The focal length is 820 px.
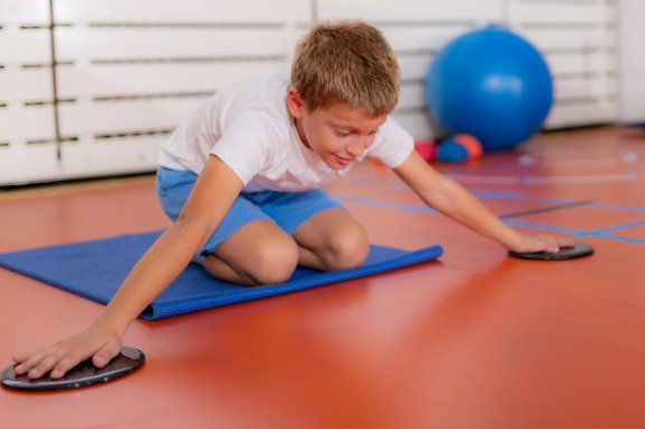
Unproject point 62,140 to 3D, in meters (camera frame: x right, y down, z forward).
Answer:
(-1.39, -0.39, 4.38)

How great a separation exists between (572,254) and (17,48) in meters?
3.06

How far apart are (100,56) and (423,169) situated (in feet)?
9.06

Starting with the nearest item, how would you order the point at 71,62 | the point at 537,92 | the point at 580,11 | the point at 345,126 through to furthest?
the point at 345,126
the point at 71,62
the point at 537,92
the point at 580,11

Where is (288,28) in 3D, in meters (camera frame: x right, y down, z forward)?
(-0.21, -1.16, 5.13)

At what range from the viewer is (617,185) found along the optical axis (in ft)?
12.3

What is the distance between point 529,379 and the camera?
4.79 ft

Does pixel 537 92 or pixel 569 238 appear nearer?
pixel 569 238

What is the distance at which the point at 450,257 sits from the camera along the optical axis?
96.8 inches

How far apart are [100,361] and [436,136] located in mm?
4662

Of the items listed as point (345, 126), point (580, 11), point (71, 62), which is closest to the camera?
point (345, 126)

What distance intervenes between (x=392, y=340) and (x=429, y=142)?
404 centimetres

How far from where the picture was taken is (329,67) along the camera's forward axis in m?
1.80

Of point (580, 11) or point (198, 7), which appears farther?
point (580, 11)

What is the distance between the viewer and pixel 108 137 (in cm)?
452

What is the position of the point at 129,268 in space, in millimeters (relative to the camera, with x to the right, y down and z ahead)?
(-554, 157, 2363)

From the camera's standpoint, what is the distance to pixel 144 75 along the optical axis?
4602mm

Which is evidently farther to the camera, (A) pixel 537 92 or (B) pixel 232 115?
(A) pixel 537 92

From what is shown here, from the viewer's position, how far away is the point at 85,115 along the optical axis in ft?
14.6

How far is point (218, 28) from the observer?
4850 mm

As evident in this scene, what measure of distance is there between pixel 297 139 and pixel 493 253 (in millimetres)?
789

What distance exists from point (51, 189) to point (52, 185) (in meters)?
0.07

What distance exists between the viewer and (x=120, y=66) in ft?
14.9
